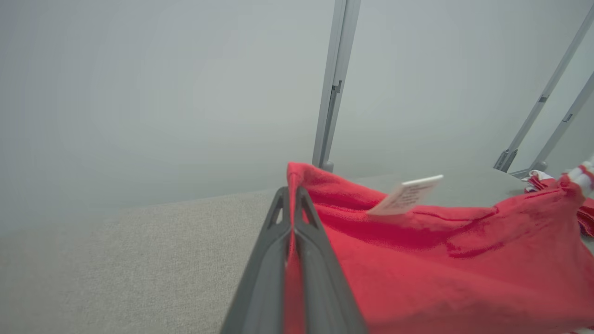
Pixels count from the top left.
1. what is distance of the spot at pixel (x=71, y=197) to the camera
approximately 22 inches
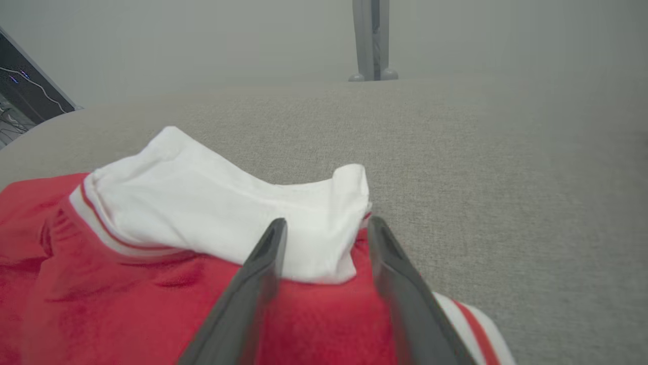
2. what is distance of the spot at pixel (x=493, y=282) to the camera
approximately 5 inches
